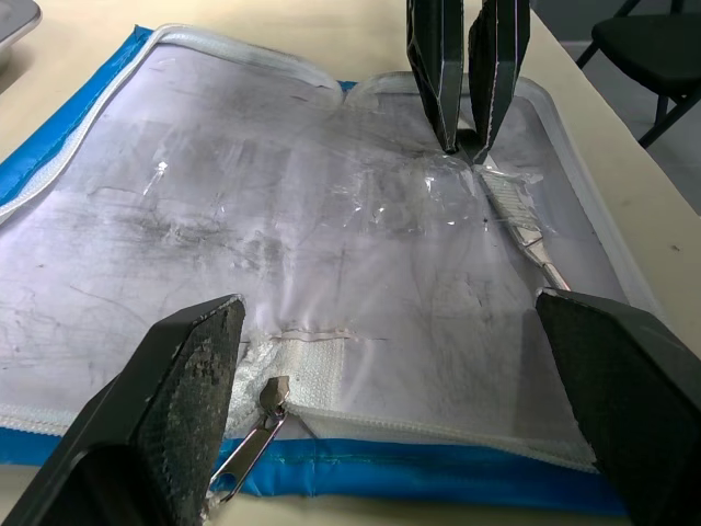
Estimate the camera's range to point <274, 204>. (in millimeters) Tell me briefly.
Approximately 135 millimeters.

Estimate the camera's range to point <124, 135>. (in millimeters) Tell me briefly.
Approximately 155 millimeters.

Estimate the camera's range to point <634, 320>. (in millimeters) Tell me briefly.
Approximately 70 millimeters.

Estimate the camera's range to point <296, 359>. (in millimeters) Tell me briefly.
Approximately 101 millimeters.

